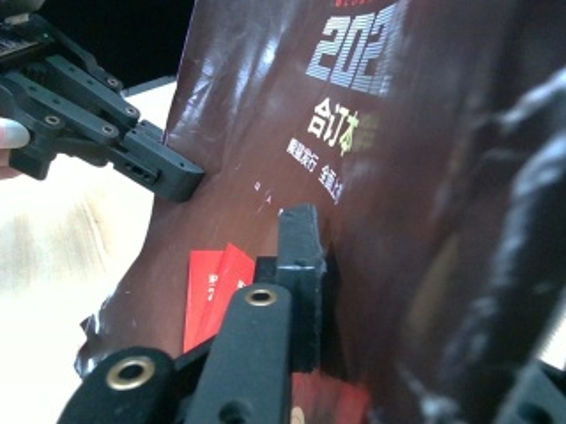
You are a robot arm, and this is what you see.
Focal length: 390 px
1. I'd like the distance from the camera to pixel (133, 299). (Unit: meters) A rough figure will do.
Roughly 0.23 m.
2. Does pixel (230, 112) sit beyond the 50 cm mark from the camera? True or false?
False
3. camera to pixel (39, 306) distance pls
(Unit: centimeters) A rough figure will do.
It's roughly 25 cm from the lens.
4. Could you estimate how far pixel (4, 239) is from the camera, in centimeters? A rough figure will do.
Around 29 cm.
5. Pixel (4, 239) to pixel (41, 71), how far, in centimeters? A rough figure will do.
About 16 cm, straight-line.
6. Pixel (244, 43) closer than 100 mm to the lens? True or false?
False
